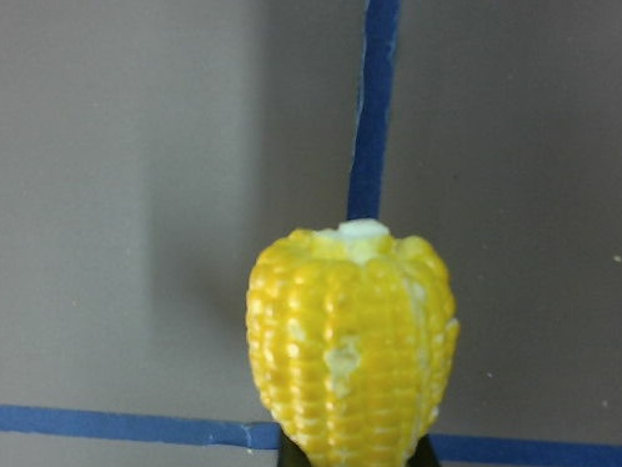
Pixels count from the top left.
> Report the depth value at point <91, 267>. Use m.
0.188 m
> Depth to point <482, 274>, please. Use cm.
18.7 cm
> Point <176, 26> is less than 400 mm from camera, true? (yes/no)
Yes
